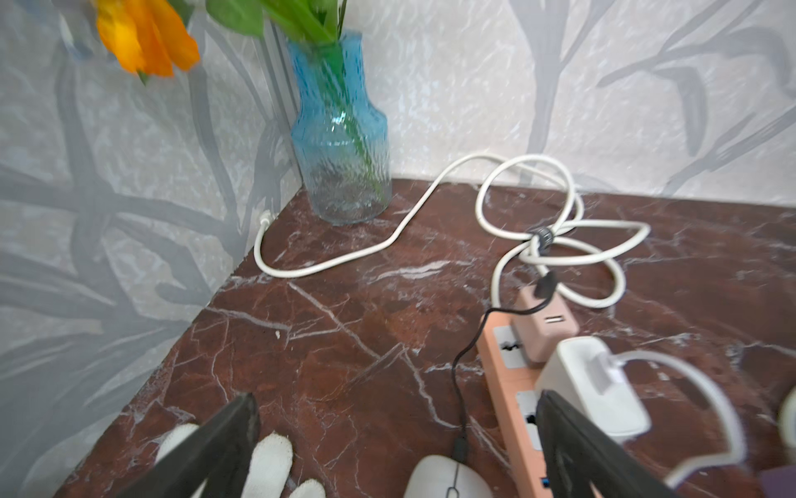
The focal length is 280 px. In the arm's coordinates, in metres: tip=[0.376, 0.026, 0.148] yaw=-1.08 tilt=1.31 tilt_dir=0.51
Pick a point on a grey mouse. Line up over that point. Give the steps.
Grey mouse: pixel (448, 476)
Going straight down, the gripper lands at: (405, 487)
Gap right in the image ≈ 0.027 m
Gap up in the image ≈ 0.004 m
Image right, in the arm's axes = (cos(yaw), sin(yaw)) = (cos(-1.08), sin(-1.08)) = (0.471, -0.882)
Image up, in the arm's axes = (-sin(yaw), cos(yaw)) = (0.882, 0.471)
Move = gap right · image right + gap up · image up = 0.027 · (0.471, -0.882) + 0.004 · (0.882, 0.471) = (0.016, -0.022) m
Goal = tip + move = (0.376, 0.026) + (0.016, -0.022) = (0.392, 0.004) m
Length of the move = √(0.016² + (-0.022)²) = 0.027 m
Already lined up (within 0.02 m)? 0.027 ≥ 0.02, so no
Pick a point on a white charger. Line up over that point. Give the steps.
White charger: pixel (589, 389)
Going straight down, the gripper lands at: (405, 487)
Gap right in the image ≈ 0.095 m
Gap up in the image ≈ 0.024 m
Image right, in the arm's axes = (cos(yaw), sin(yaw)) = (cos(-1.08), sin(-1.08)) = (0.471, -0.882)
Image up, in the arm's axes = (-sin(yaw), cos(yaw)) = (0.882, 0.471)
Move = gap right · image right + gap up · image up = 0.095 · (0.471, -0.882) + 0.024 · (0.882, 0.471) = (0.066, -0.072) m
Goal = tip + move = (0.376, 0.026) + (0.066, -0.072) = (0.442, -0.046) m
Length of the move = √(0.066² + (-0.072)²) = 0.098 m
Already lined up (within 0.02 m)? 0.098 ≥ 0.02, so no
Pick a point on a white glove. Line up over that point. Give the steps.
White glove: pixel (268, 465)
Going straight down, the gripper lands at: (405, 487)
Gap right in the image ≈ -0.098 m
Gap up in the image ≈ 0.014 m
Image right, in the arm's axes = (cos(yaw), sin(yaw)) = (cos(-1.08), sin(-1.08)) = (0.471, -0.882)
Image up, in the arm's axes = (-sin(yaw), cos(yaw)) = (0.882, 0.471)
Move = gap right · image right + gap up · image up = -0.098 · (0.471, -0.882) + 0.014 · (0.882, 0.471) = (-0.034, 0.093) m
Goal = tip + move = (0.376, 0.026) + (-0.034, 0.093) = (0.342, 0.119) m
Length of the move = √((-0.034)² + 0.093²) = 0.099 m
Already lined up (within 0.02 m)? 0.099 ≥ 0.02, so no
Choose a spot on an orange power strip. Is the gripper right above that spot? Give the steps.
Orange power strip: pixel (502, 389)
Going straight down, the gripper lands at: (405, 487)
Gap right in the image ≈ 0.070 m
Gap up in the image ≈ 0.048 m
Image right, in the arm's axes = (cos(yaw), sin(yaw)) = (cos(-1.08), sin(-1.08)) = (0.471, -0.882)
Image up, in the arm's axes = (-sin(yaw), cos(yaw)) = (0.882, 0.471)
Move = gap right · image right + gap up · image up = 0.070 · (0.471, -0.882) + 0.048 · (0.882, 0.471) = (0.075, -0.039) m
Goal = tip + move = (0.376, 0.026) + (0.075, -0.039) = (0.451, -0.013) m
Length of the move = √(0.075² + (-0.039)²) = 0.085 m
Lined up (within 0.02 m)? 0.085 ≥ 0.02, so no
